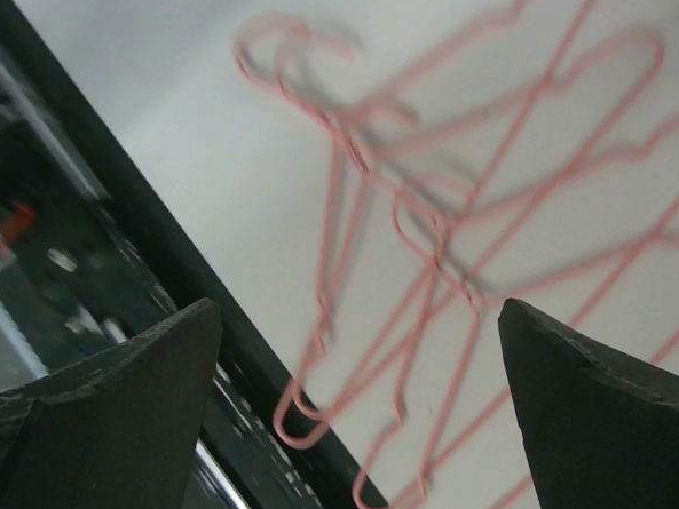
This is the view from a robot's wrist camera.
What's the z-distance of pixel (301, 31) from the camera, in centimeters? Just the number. 38.5
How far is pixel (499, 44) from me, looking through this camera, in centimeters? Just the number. 36.4
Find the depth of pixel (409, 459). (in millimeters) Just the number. 374
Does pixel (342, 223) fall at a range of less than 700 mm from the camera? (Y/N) Y
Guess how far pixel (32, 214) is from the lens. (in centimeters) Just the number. 40.9
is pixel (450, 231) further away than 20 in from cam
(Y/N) N
